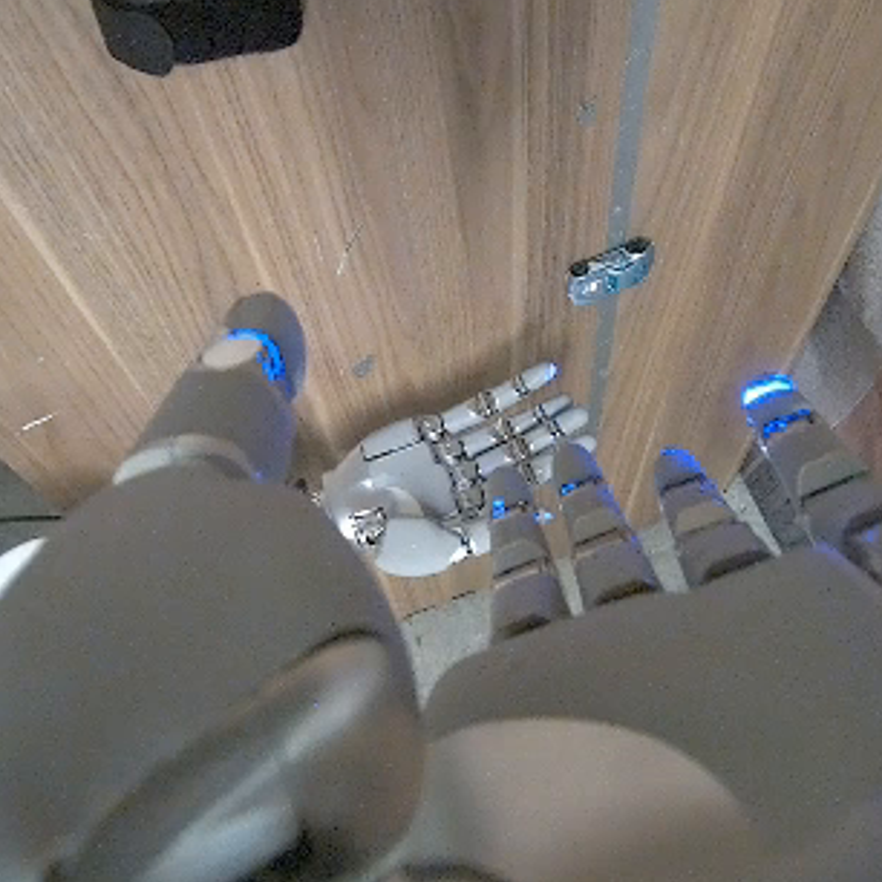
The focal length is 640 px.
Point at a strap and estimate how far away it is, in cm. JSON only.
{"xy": [197, 12], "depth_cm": 27.0}
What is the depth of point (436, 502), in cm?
46.7
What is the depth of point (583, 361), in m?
0.596
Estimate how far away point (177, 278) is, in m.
0.390
